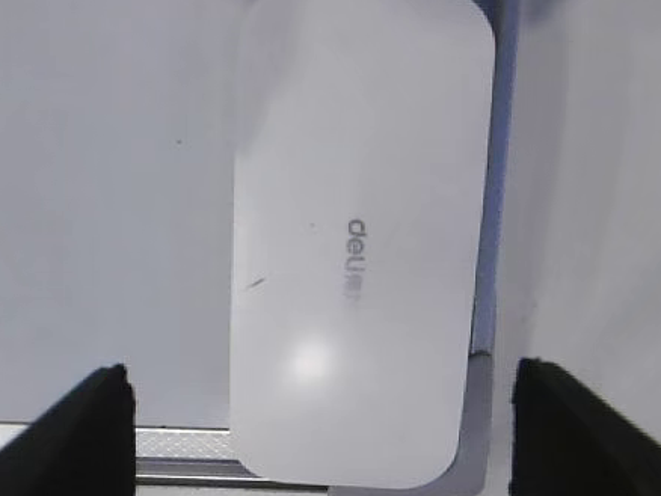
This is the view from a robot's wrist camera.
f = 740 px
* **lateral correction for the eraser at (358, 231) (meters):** 0.010 to the right
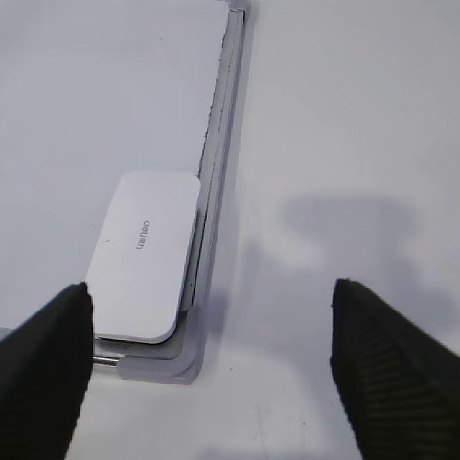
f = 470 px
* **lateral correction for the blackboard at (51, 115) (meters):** 0.138 to the left
